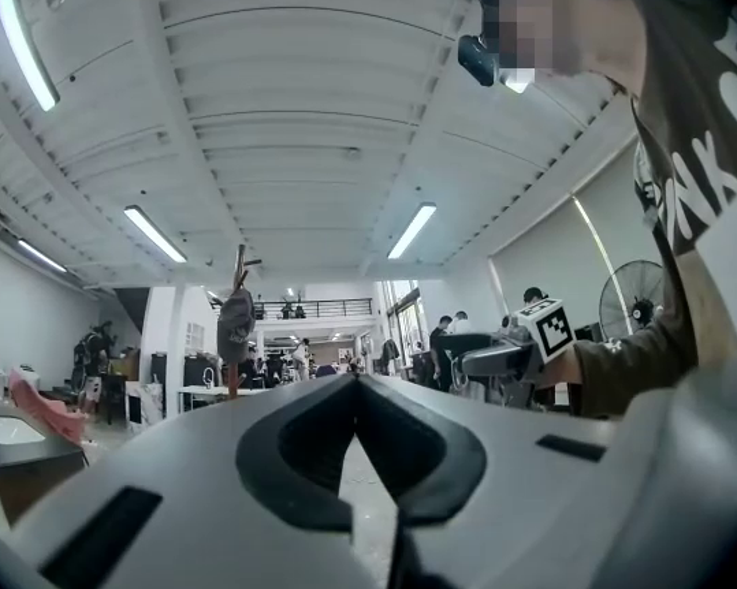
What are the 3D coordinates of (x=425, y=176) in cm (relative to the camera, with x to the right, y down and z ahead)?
(64.6, -126.7, 201.0)

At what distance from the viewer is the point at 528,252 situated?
2789 millimetres

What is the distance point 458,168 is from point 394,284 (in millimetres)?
3680

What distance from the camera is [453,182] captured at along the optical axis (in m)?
2.143

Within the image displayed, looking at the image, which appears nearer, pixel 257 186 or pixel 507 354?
pixel 507 354

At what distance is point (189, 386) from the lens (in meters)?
2.802

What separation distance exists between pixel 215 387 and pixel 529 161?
18.836 ft

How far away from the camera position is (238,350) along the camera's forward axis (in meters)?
0.660

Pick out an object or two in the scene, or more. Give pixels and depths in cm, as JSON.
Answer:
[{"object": "cap", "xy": [235, 321], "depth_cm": 63.1}]

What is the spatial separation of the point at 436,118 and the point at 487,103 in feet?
1.693

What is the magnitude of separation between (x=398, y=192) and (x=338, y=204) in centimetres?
71.8

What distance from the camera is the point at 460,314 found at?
3141mm

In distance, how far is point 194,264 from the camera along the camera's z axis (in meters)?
2.946

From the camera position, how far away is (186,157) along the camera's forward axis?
3.502ft

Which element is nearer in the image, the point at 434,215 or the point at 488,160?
the point at 488,160

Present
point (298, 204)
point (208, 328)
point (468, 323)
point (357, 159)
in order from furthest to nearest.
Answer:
point (208, 328), point (468, 323), point (298, 204), point (357, 159)

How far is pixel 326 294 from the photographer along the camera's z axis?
17.177 ft

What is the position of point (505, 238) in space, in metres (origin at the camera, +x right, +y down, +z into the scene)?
(2.218, -0.861, 2.957)
